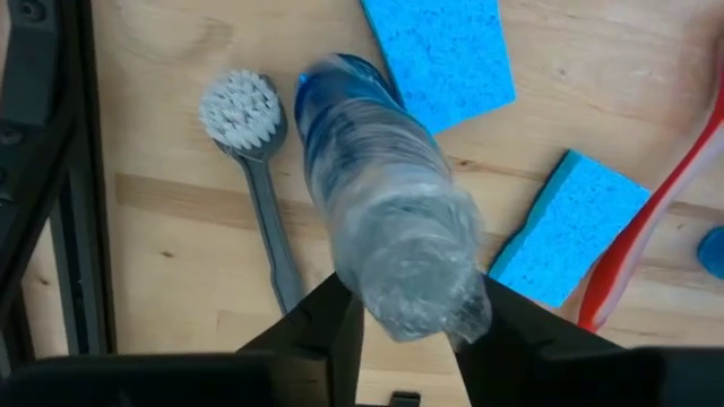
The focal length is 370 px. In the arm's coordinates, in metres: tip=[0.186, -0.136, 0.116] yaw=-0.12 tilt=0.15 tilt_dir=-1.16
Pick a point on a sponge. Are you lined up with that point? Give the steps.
Sponge: pixel (589, 202)
Going straight down, the gripper lands at: (366, 141)
Error right in the picture ≈ 0.146 m
Error up in the picture ≈ -0.042 m
Picture right, in the arm's axes = (cos(yaw), sin(yaw)) = (cos(-0.12), sin(-0.12)) = (0.993, -0.120)
Picture up, in the arm's axes = (-sin(yaw), cos(yaw)) = (0.120, 0.993)
Move = error right × picture right + error up × picture up = 0.146 × (0.993, -0.120) + (-0.042) × (0.120, 0.993) = (0.140, -0.059) m
Target = tip + move = (0.186, -0.136) + (0.140, -0.059) = (0.326, -0.195) m
Distance to move = √(0.140² + (-0.059)²) = 0.152 m
Lined up (within 0.02 m)? 0.152 ≥ 0.02, so no
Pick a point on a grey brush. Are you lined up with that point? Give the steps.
Grey brush: pixel (242, 114)
Going straight down, the gripper lands at: (366, 141)
Error right in the picture ≈ -0.063 m
Error up in the picture ≈ 0.026 m
Picture right, in the arm's axes = (cos(yaw), sin(yaw)) = (cos(-0.12), sin(-0.12)) = (0.993, -0.120)
Picture up, in the arm's axes = (-sin(yaw), cos(yaw)) = (0.120, 0.993)
Move = error right × picture right + error up × picture up = -0.063 × (0.993, -0.120) + 0.026 × (0.120, 0.993) = (-0.059, 0.033) m
Target = tip + move = (0.186, -0.136) + (-0.059, 0.033) = (0.127, -0.103) m
Distance to move = √((-0.059)² + 0.033²) = 0.068 m
Lined up (within 0.02 m)? 0.068 ≥ 0.02, so no
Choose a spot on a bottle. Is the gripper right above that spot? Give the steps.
Bottle: pixel (401, 215)
Going straight down, the gripper lands at: (366, 141)
Error right in the picture ≈ -0.004 m
Error up in the picture ≈ 0.030 m, ignoring height (the point only appears below the landing spot because of the viewpoint)
Picture right, in the arm's axes = (cos(yaw), sin(yaw)) = (cos(-0.12), sin(-0.12)) = (0.993, -0.120)
Picture up, in the arm's axes = (-sin(yaw), cos(yaw)) = (0.120, 0.993)
Move = error right × picture right + error up × picture up = -0.004 × (0.993, -0.120) + 0.030 × (0.120, 0.993) = (0.000, 0.030) m
Target = tip + move = (0.186, -0.136) + (0.000, 0.030) = (0.186, -0.106) m
Distance to move = √(0.000² + 0.030²) = 0.030 m
Lined up (within 0.02 m)? 0.030 ≥ 0.02, so no
